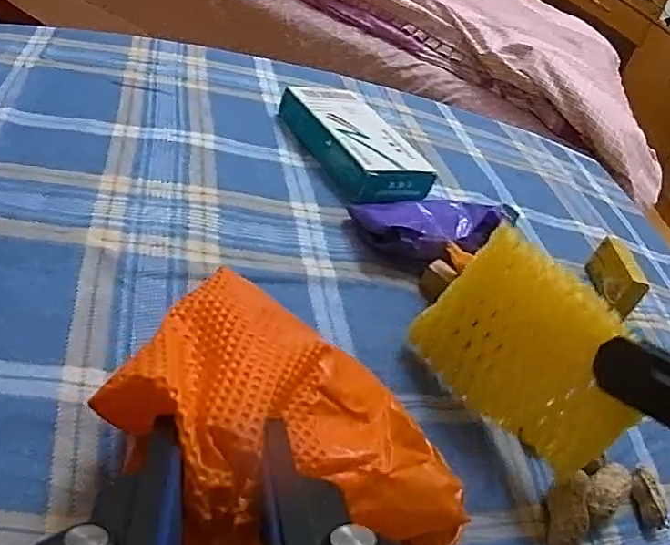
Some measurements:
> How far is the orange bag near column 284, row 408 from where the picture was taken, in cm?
About 12.7 cm
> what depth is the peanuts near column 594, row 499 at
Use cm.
About 18.0 cm
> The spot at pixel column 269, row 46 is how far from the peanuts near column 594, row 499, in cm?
About 97.3 cm
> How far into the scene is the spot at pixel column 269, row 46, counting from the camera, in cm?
About 98.6 cm
